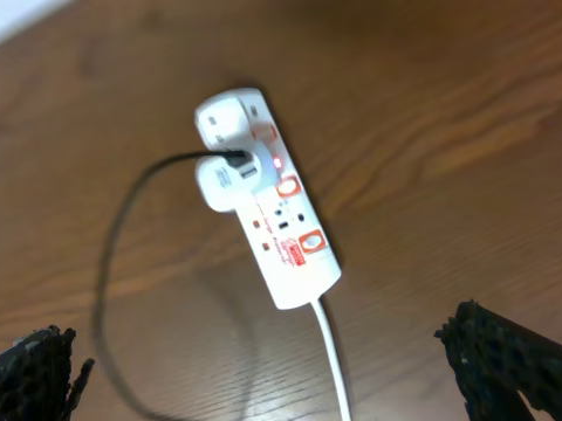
Where along the depth axis is the surface at (x=11, y=333), counting from the camera, in centimeters? Answer in JSON.
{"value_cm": 40.6}
For this image, determine the depth of the surface at (x=453, y=275). Use centimeters. Answer in JSON.
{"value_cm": 35.2}
Could you check which is nearer to the camera, the surface at (x=55, y=167) or the surface at (x=45, y=349)? Answer in JSON.
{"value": "surface at (x=45, y=349)"}
please estimate depth for the surface at (x=303, y=394)
Use centimeters. Answer in JSON.
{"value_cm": 36.1}
What's the straight distance from the surface at (x=11, y=333) over to the surface at (x=303, y=394), in centimeters? Answer in JSON.
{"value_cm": 33.5}
